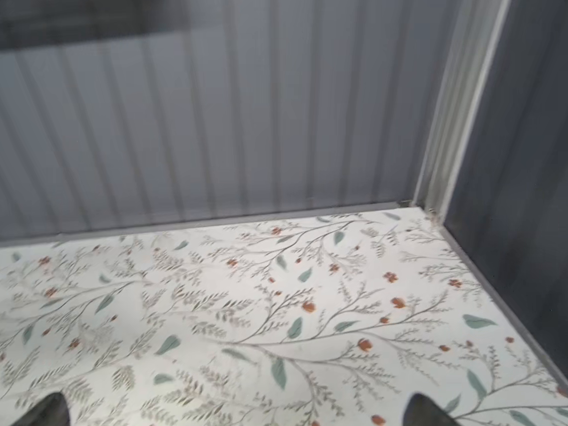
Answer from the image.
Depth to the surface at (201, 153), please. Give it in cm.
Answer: Roughly 50.0 centimeters from the viewpoint.
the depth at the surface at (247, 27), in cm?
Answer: It's 42.8 centimeters away.
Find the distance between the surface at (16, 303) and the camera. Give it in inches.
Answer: Close to 16.0 inches.
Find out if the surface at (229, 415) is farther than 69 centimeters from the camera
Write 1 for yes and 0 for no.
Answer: 0
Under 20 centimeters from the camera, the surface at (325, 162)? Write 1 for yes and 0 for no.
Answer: 0
